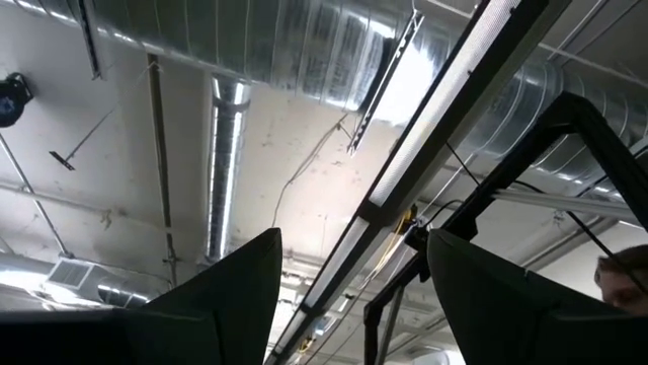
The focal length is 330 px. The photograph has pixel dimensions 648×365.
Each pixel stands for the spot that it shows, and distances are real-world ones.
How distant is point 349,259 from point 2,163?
131.98 inches

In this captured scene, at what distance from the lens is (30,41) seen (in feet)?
6.947

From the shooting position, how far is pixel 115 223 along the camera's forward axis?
3491 millimetres

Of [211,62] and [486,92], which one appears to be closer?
[486,92]

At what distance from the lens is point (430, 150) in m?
1.246

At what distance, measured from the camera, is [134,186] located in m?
3.033

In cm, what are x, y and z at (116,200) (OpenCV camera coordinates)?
(-206.8, 14.3, 320.4)

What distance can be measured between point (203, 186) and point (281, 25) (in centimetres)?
193.5

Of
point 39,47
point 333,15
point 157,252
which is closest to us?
point 333,15

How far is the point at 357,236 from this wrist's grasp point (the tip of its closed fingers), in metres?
1.647

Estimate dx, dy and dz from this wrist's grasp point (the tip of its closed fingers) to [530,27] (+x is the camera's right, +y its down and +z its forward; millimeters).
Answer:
(551, -455, 787)

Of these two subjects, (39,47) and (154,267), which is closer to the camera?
(39,47)

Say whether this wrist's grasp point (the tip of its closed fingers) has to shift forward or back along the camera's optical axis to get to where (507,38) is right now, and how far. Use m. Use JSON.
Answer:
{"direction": "forward", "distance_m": 0.819}

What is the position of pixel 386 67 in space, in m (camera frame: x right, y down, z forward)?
(0.264, -0.525, 1.455)

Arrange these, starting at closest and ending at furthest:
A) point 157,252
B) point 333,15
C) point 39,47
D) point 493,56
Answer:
1. point 493,56
2. point 333,15
3. point 39,47
4. point 157,252

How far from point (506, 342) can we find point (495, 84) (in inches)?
45.06

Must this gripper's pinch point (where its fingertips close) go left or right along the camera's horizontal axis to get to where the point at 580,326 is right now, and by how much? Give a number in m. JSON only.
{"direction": "right", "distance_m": 0.029}

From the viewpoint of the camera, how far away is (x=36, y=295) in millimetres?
4128

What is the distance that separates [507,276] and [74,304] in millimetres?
5406

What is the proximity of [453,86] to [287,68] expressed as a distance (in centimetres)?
76.8

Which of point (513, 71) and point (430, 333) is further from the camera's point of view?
point (430, 333)

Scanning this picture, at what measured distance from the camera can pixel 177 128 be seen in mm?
2508

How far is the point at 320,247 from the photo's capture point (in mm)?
3393

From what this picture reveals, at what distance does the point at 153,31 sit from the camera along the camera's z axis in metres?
1.473

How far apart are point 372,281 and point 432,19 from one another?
2.629 metres

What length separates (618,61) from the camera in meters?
1.687

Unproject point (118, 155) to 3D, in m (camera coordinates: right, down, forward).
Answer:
(-1.774, -0.256, 2.776)
